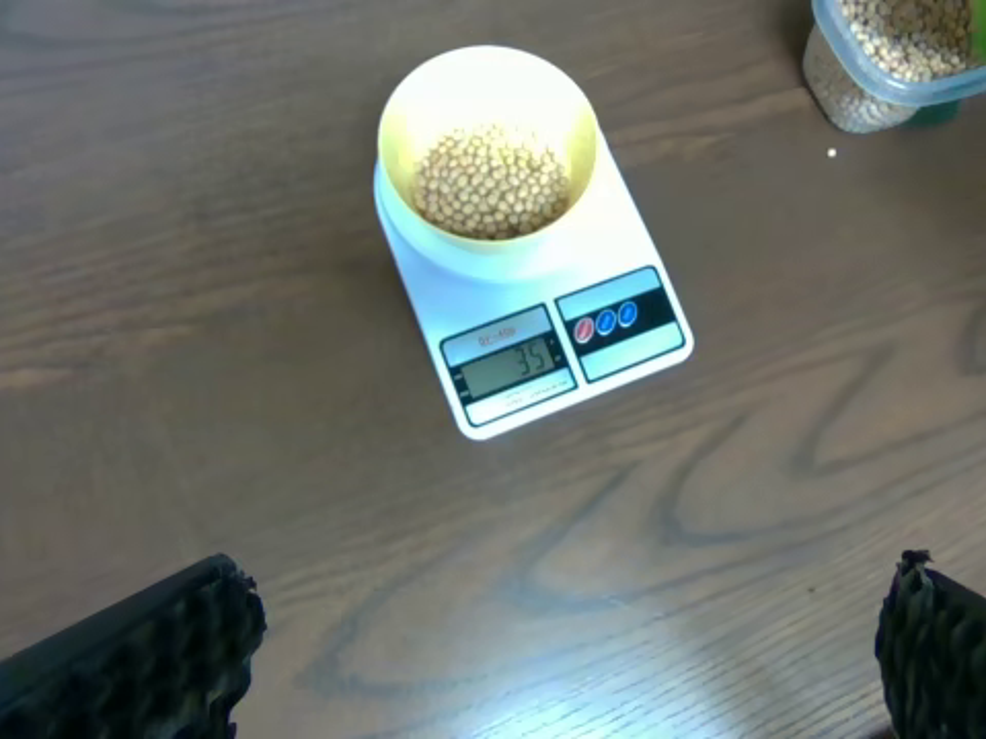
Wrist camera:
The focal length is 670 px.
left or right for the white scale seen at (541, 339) Left.
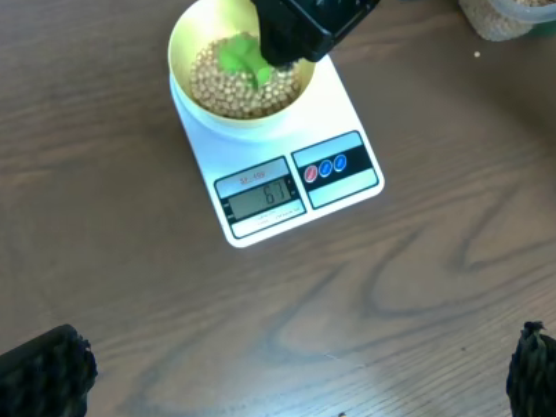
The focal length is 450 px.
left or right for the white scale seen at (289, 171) Left.
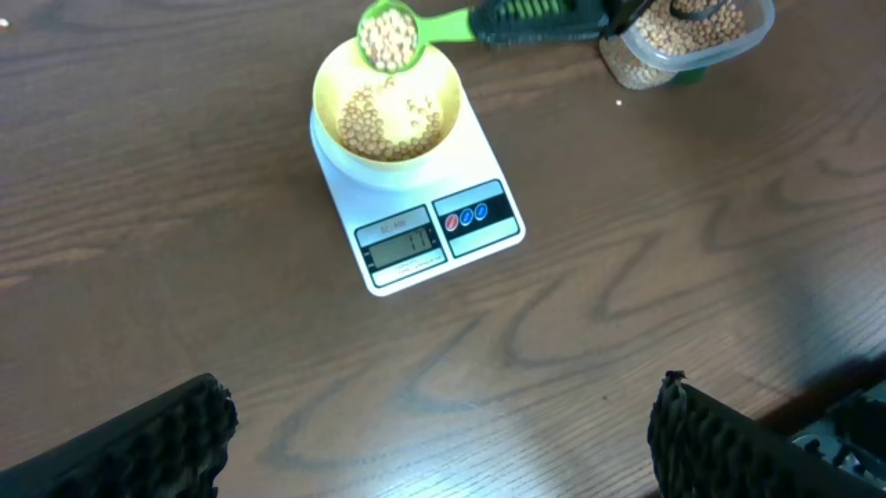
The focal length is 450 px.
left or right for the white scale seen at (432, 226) Left.
